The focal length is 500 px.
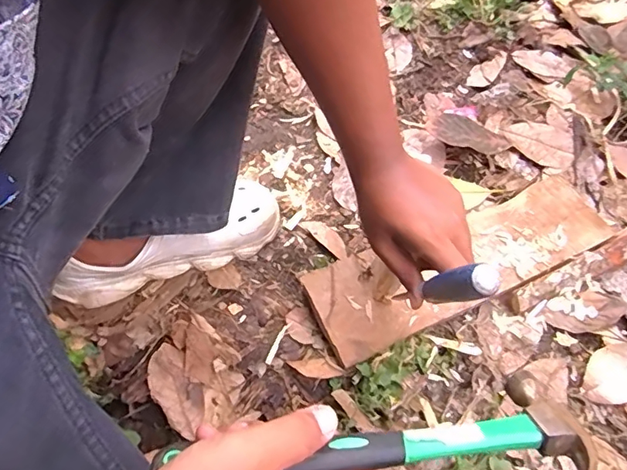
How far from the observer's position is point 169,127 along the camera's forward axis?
43.1cm

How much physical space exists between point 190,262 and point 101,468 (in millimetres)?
316

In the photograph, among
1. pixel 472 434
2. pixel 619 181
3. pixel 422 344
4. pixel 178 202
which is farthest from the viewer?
pixel 619 181

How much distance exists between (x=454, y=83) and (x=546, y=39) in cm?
19.9

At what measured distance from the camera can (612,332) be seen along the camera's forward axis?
583 mm

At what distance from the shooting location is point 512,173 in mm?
697

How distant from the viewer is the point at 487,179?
0.710 metres

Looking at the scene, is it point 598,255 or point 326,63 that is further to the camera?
point 598,255

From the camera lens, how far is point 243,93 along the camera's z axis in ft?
1.600

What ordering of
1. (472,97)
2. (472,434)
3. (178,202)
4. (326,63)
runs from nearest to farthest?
(472,434) → (326,63) → (178,202) → (472,97)

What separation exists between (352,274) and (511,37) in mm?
542

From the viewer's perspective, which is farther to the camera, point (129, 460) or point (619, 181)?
point (619, 181)

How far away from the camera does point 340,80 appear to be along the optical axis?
0.355 meters

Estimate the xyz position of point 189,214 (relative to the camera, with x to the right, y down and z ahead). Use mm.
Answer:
(-128, -21, 516)

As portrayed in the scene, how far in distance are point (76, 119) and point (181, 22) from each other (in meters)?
0.096

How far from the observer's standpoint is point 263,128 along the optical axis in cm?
76.3

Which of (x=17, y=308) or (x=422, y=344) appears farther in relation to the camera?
(x=422, y=344)

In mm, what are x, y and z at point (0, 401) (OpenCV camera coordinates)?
(-176, 93, 290)

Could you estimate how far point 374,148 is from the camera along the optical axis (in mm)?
396

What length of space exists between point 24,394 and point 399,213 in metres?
0.288

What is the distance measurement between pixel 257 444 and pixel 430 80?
0.698 meters

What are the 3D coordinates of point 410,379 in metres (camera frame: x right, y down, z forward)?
(0.107, 0.159, 0.558)

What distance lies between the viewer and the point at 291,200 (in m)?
0.686
